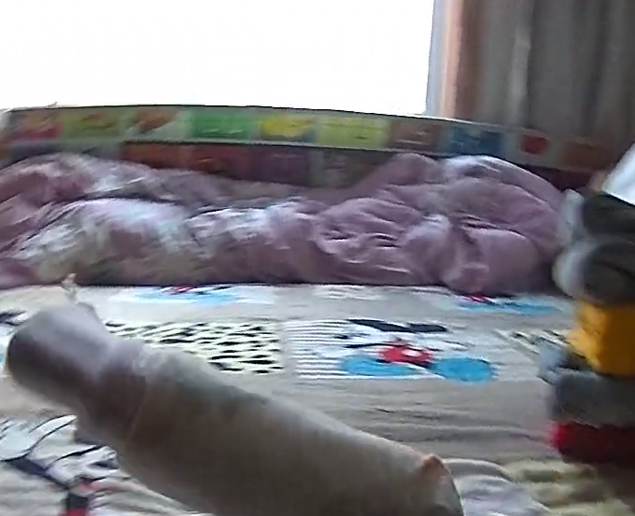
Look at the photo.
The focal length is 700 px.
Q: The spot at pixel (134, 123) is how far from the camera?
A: 180.7 centimetres
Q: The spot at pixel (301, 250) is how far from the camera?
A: 151.6 centimetres
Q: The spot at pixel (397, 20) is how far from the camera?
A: 195.7 centimetres
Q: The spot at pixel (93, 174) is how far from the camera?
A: 166.1 centimetres
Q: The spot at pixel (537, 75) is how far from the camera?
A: 187.1 centimetres
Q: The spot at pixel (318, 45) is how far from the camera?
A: 192.8 centimetres
